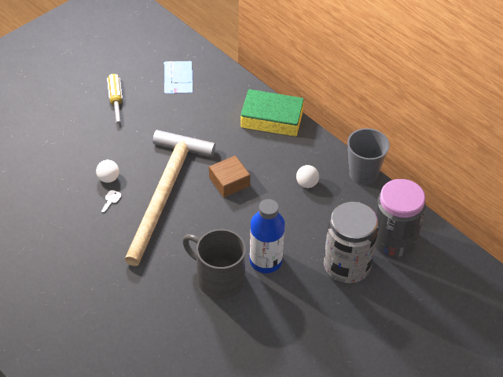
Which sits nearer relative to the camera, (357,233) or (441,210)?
(357,233)

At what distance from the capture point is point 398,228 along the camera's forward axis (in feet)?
5.479

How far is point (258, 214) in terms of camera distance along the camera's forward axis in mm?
1634

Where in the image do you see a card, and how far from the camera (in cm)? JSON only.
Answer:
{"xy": [178, 77], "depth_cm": 199.7}

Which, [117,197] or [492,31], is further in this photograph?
[492,31]

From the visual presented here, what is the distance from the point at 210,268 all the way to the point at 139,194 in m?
0.261

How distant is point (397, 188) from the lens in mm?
1675

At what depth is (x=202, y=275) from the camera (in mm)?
1648

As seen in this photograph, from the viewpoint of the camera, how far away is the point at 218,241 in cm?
168.1

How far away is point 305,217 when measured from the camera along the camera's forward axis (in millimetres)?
1785

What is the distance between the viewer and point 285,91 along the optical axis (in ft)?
8.663

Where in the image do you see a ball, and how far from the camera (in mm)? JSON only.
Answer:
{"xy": [307, 176], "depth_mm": 1798}

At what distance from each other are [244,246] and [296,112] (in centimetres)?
35.6

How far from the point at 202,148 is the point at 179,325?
35.8 cm

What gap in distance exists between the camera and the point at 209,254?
170.0 cm

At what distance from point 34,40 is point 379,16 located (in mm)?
718

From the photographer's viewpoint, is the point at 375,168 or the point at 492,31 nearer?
the point at 375,168

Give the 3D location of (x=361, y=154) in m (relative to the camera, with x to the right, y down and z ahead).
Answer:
(0.195, -0.061, 1.847)

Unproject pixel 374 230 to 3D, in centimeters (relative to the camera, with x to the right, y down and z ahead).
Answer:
(19.1, 6.5, 161.6)
